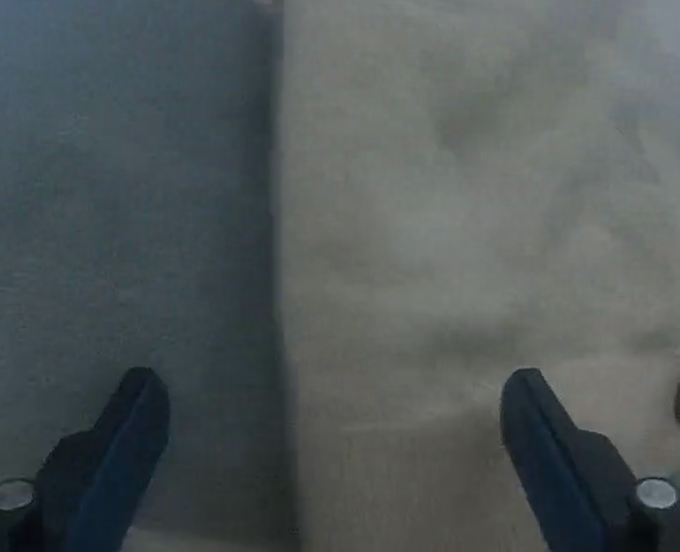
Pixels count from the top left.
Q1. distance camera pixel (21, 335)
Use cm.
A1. 11.1 cm

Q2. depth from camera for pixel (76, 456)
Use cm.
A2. 8.4 cm

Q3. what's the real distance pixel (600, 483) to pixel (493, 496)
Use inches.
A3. 2.8 in

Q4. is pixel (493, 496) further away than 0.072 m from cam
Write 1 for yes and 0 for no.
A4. 1

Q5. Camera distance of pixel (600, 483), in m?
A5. 0.078 m

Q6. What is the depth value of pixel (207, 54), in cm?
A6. 14.7 cm

